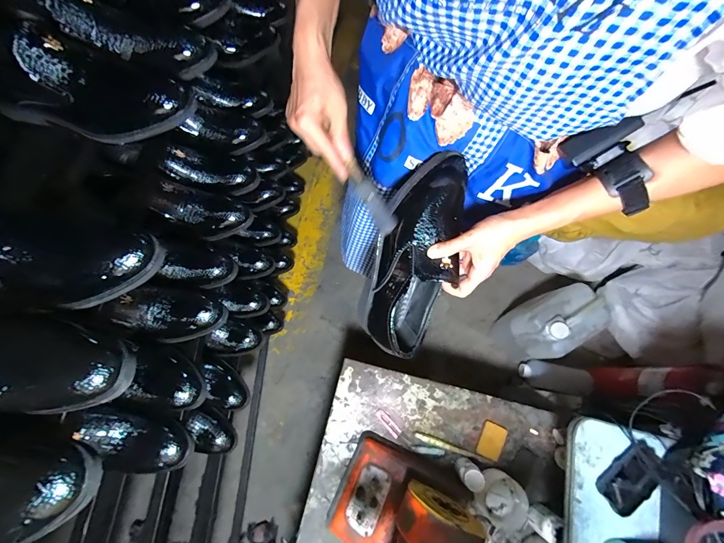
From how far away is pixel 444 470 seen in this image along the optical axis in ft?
2.135

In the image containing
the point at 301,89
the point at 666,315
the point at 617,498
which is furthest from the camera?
the point at 666,315

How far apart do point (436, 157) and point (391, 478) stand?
57.9 cm

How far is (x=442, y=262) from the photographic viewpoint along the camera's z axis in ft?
1.252

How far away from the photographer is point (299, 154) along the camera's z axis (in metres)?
1.228

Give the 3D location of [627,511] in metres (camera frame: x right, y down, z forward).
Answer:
(0.408, 0.368, 0.470)

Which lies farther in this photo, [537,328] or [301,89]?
[537,328]

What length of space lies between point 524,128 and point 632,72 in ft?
0.303

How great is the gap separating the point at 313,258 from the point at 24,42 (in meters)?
0.936

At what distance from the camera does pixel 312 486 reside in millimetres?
654

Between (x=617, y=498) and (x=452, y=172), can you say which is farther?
(x=617, y=498)

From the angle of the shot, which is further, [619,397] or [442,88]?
[619,397]

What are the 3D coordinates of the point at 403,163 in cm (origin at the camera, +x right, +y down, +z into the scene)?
(5.9, -15.1, 42.8)

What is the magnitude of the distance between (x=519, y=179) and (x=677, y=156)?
0.135 meters

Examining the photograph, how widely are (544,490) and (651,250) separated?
89.0 cm

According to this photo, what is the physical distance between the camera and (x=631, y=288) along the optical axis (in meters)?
1.043

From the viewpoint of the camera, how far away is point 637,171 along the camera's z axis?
297 millimetres

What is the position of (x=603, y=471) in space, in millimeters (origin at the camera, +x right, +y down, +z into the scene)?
(400, 330, 506)

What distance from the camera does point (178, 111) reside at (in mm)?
397

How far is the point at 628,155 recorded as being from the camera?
306 mm

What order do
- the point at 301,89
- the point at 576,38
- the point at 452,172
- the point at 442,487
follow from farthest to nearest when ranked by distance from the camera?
the point at 442,487
the point at 452,172
the point at 301,89
the point at 576,38

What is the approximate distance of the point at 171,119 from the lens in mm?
399

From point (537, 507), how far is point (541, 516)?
5.7cm
